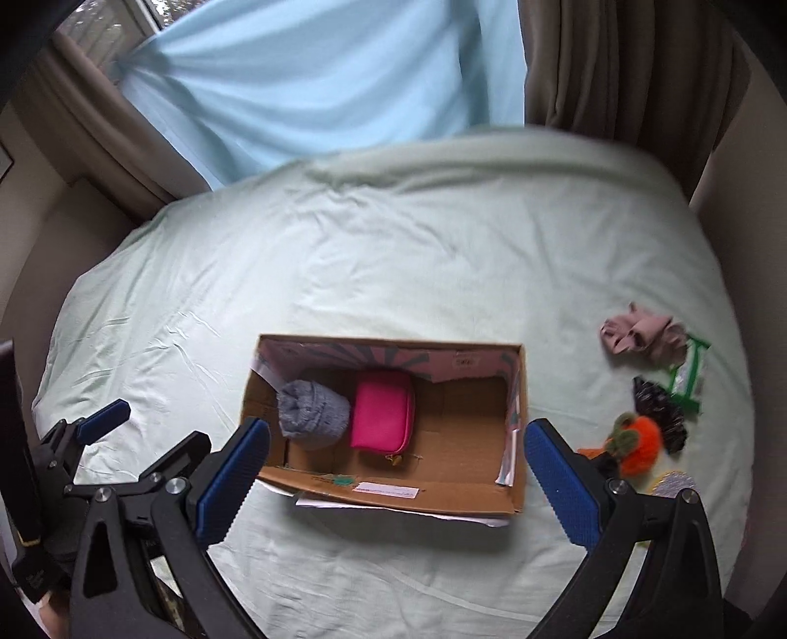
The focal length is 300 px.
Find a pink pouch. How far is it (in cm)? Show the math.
Pixel: (381, 416)
Endpoints: (378, 454), (389, 369)
Size in the image = √((389 - 378)² + (454 - 369)²) = 86 px
True size ≈ 10.3 cm
Distance = focal length · true size / size in the image = 300 · 10.3 / 86 = 35.9 cm
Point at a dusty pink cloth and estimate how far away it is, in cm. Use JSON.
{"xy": [640, 337], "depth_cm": 29.6}
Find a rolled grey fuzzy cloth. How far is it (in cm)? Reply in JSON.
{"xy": [313, 411], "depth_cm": 33.2}
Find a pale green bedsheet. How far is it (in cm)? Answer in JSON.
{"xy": [394, 246], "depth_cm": 49.3}
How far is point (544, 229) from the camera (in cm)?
43.4
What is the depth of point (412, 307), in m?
0.440
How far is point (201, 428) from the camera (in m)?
0.443
